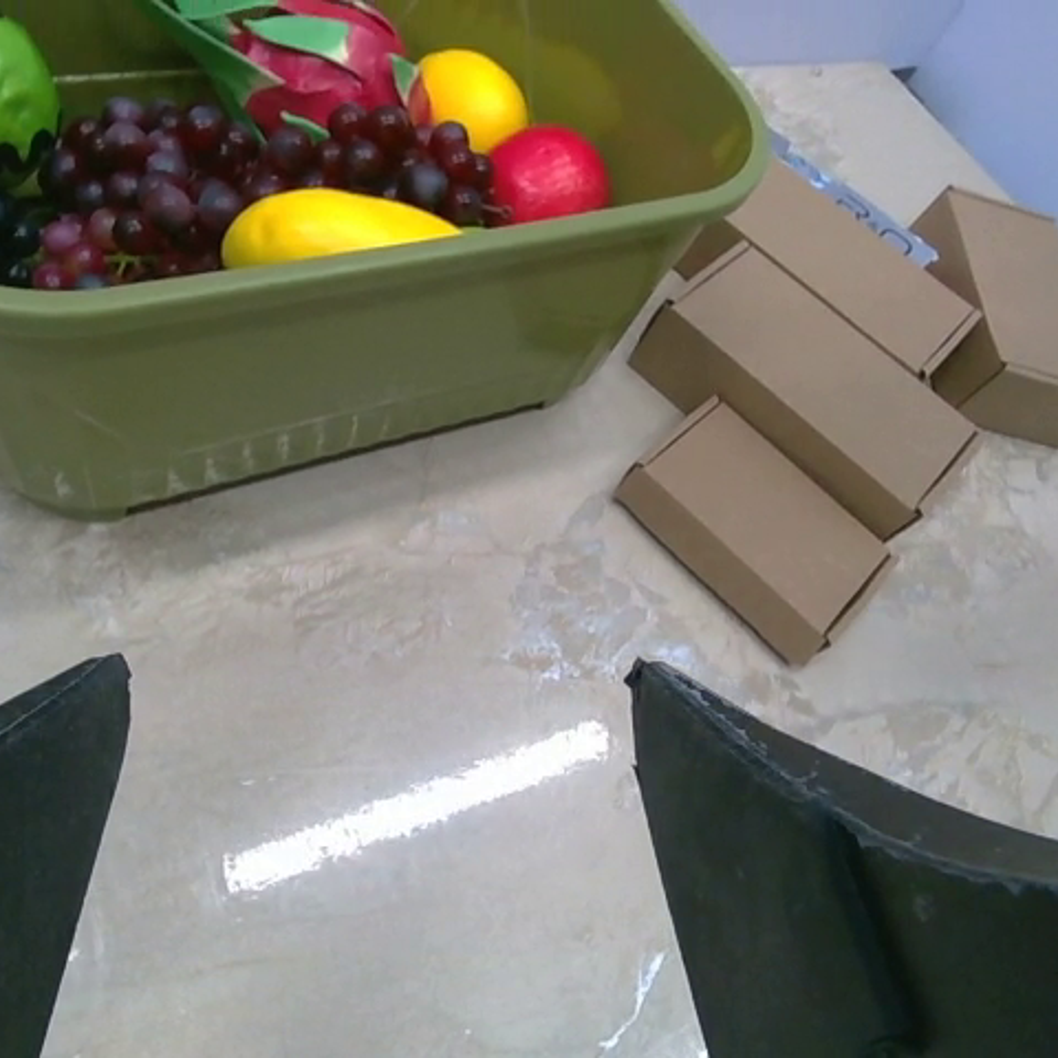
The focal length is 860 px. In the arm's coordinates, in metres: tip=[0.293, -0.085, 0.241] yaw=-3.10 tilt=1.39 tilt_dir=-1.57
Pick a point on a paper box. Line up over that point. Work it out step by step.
Paper box: pixel (750, 340)
Where the gripper would land: (289, 892)
Gap right in the image ≈ 0.235 m
Gap up in the image ≈ 0.290 m
Image right, in the arm's axes = (cos(yaw), sin(yaw)) = (cos(-3.10), sin(-3.10)) = (-0.999, -0.042)
Image up, in the arm's axes = (-sin(yaw), cos(yaw)) = (0.042, -0.999)
Move = gap right × image right + gap up × image up = 0.235 × (-0.999, -0.042) + 0.290 × (0.042, -0.999) = (-0.223, -0.300) m
Goal = tip + move = (0.293, -0.085) + (-0.223, -0.300) = (0.070, -0.385) m
Length of the move = √((-0.223)² + (-0.300)²) = 0.374 m
Lined up to begin with (within 0.02 m)? 0.374 ≥ 0.02, so no
